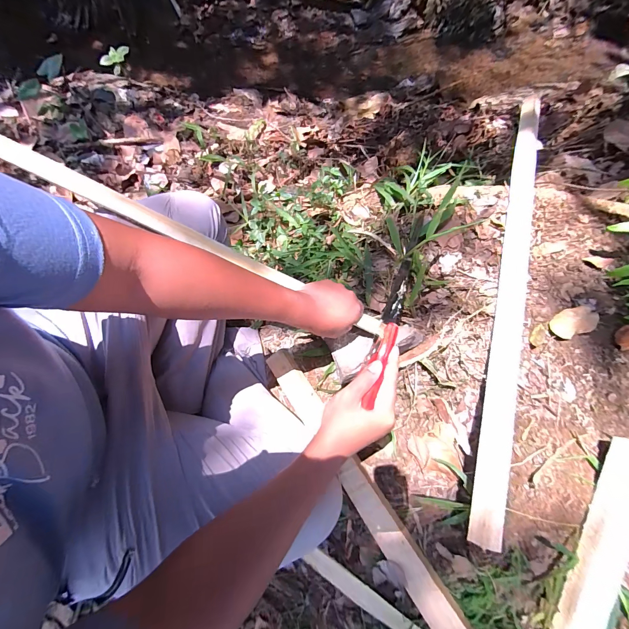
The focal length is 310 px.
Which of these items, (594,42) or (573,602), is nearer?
(573,602)

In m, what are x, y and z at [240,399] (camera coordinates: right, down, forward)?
(-0.135, 0.154, 0.559)

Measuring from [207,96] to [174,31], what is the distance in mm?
540

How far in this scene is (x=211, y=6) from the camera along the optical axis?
5.656 ft

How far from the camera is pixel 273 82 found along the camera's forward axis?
1576mm

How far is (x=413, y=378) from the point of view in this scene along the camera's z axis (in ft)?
1.943

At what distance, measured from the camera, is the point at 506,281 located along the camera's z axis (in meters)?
0.587

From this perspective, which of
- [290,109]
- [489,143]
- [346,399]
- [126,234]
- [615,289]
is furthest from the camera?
[290,109]

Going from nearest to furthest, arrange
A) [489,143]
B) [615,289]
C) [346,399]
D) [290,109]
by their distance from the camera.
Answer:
[346,399]
[615,289]
[489,143]
[290,109]

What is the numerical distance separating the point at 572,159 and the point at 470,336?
0.795 metres

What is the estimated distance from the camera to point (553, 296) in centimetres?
56.6

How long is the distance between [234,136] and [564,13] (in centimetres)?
199.2

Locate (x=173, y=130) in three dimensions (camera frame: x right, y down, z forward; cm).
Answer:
(-57.4, -74.6, 124.9)

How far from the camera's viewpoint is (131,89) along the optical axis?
1.305m

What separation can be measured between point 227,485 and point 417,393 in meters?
0.357

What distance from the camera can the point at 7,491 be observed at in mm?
243

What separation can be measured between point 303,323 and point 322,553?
428 millimetres

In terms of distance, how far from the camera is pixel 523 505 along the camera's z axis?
496mm

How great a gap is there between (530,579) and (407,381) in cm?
36.1

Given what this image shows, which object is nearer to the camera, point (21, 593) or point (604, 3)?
point (21, 593)

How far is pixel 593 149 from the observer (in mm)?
913

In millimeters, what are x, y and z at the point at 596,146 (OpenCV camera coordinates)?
(835, -497, 910)

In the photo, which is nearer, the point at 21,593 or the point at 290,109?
the point at 21,593
